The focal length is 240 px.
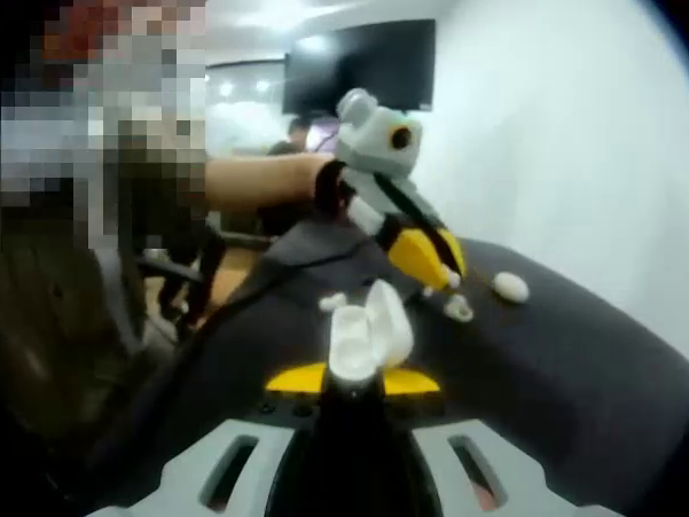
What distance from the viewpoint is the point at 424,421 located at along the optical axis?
2.47 inches

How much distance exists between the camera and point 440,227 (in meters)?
0.201

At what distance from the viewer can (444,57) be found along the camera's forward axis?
3.983 ft

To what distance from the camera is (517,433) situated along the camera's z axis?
7.8 centimetres

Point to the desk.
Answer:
(560,355)

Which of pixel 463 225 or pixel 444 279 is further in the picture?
pixel 463 225

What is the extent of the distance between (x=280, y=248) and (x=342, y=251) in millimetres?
97

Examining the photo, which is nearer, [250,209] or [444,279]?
[444,279]

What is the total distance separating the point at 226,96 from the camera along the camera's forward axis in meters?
2.079

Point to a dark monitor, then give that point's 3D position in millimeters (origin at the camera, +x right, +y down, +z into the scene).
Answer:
(359, 65), at (46, -684, 666)

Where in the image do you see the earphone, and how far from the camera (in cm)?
[451,281], 16.2 cm

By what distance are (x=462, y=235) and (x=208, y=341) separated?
1219 mm

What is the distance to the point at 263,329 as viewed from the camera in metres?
0.160

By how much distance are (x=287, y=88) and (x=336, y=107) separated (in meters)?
0.313

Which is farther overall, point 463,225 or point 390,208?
point 463,225

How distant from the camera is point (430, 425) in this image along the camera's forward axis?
2.36 inches

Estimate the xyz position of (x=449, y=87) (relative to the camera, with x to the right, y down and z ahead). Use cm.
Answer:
(67.8, -111.7, 119.2)

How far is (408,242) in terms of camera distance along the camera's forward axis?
0.554 feet

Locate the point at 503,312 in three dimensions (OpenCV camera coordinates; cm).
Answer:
(17.9, 6.2, 22.7)

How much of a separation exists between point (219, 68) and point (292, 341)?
3242 mm

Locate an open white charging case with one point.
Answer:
[368, 331]
